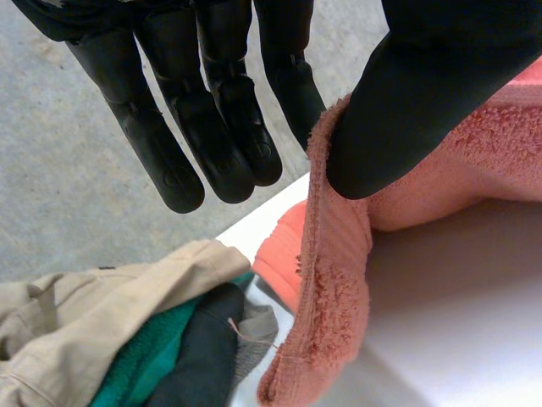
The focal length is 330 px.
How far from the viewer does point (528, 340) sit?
0.18 metres

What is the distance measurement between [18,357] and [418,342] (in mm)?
239

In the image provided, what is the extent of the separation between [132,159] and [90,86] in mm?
130

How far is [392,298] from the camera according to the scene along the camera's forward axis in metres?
0.25

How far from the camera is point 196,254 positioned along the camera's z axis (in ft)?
0.91

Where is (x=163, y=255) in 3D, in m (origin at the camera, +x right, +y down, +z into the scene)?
(-0.201, 0.091, 0.613)

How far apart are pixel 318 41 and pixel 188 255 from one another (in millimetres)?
545

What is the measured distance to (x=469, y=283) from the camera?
224 millimetres

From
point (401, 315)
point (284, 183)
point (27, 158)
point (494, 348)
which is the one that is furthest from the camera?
point (284, 183)

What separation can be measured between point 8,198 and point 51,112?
0.502 feet

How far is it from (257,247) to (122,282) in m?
0.19

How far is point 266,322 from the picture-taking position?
28.5cm

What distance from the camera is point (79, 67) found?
521mm

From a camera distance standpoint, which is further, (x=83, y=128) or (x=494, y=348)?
(x=83, y=128)

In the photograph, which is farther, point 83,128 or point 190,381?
point 83,128

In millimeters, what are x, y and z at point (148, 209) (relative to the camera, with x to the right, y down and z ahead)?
(-220, 5, 592)

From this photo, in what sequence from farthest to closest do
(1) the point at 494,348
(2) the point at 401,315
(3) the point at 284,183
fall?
1. (3) the point at 284,183
2. (2) the point at 401,315
3. (1) the point at 494,348

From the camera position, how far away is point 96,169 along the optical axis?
21.80 inches

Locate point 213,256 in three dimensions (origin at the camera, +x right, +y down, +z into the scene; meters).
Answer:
(-0.049, 0.042, 0.280)

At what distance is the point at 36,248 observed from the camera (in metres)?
0.54

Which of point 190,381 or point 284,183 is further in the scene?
point 284,183

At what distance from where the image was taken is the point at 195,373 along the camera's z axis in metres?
0.24

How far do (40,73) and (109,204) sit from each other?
225mm
